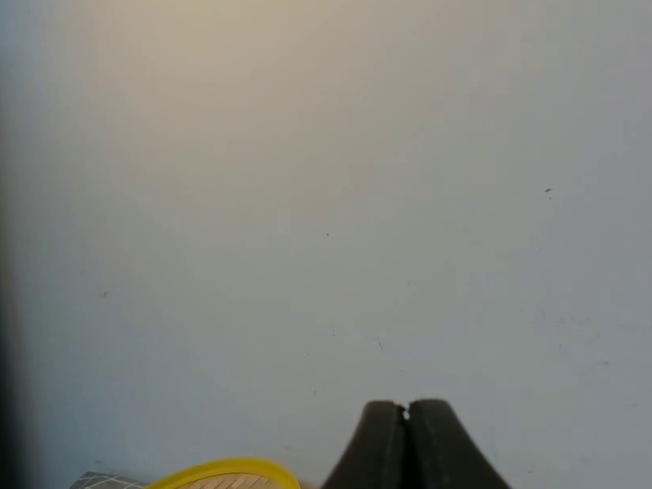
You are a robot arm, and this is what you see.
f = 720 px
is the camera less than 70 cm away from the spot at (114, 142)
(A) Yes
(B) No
(B)

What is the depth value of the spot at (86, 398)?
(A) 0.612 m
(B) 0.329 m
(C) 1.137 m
(C)

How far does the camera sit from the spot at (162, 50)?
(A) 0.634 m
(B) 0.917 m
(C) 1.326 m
(B)

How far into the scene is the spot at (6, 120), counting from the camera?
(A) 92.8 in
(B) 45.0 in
(B)

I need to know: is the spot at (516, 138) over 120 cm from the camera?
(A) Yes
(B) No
(B)

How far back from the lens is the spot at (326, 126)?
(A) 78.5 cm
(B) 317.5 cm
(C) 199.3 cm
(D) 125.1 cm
(A)

